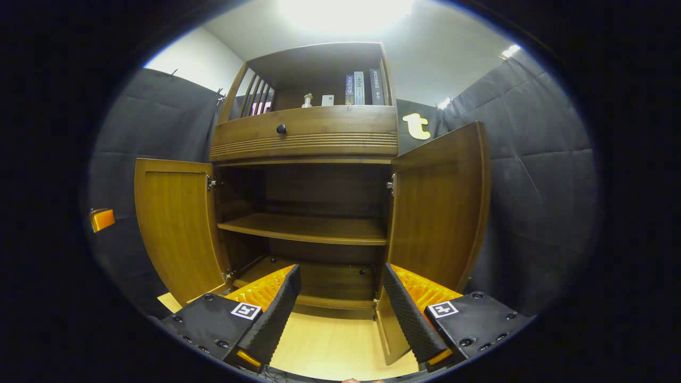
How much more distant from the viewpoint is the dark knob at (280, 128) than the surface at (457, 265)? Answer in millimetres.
by 259 mm
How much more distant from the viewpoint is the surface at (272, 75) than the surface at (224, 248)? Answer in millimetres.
by 114 mm
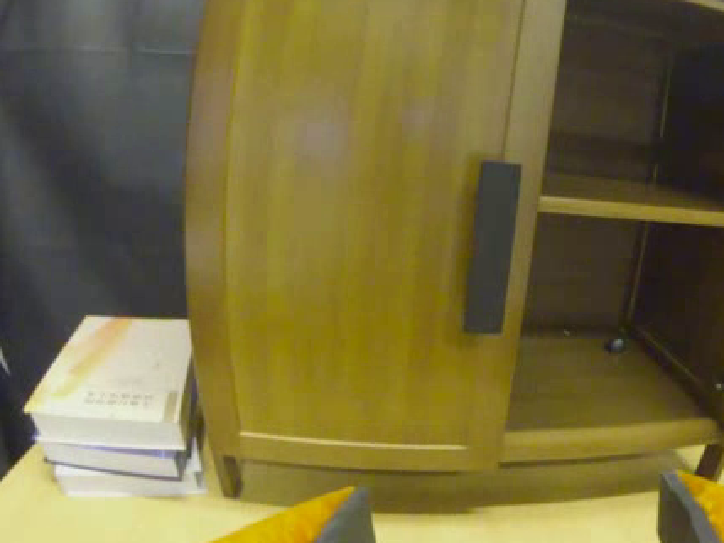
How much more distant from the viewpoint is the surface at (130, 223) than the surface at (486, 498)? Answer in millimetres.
by 286 mm
